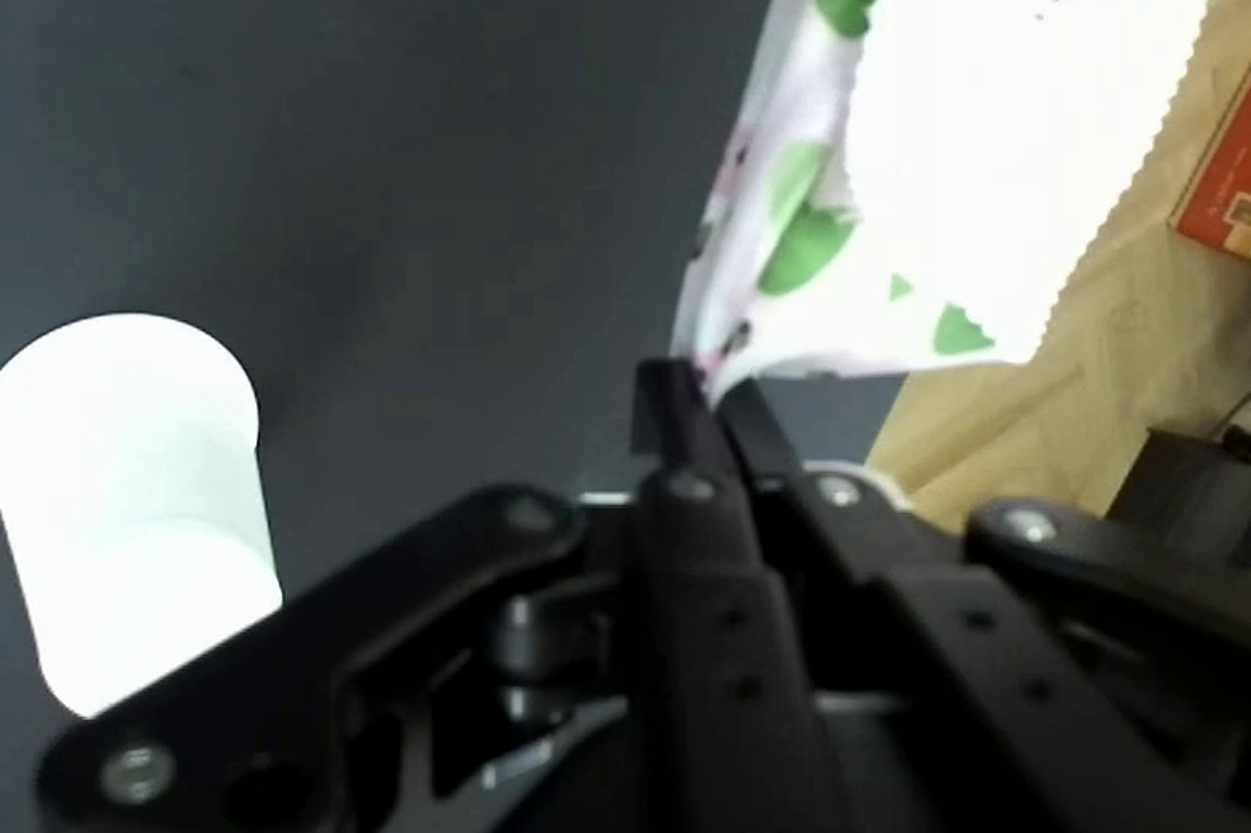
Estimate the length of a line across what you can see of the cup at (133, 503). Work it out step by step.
True size: about 7.3 cm
Endpoints: (8, 544), (256, 463)
Size in the image = sqrt((256 - 8)^2 + (544 - 463)^2) = 261 px
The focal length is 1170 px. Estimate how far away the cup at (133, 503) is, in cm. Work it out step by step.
Distance = focal length * true size / size in the image = 1170 * 7.3 / 261 = 32.7 cm
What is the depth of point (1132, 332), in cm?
168.4
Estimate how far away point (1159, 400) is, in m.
1.77
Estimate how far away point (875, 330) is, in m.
0.15
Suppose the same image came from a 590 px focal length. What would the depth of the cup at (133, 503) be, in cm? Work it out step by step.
Distance = focal length * true size / size in the image = 590 * 7.3 / 261 = 16.5 cm
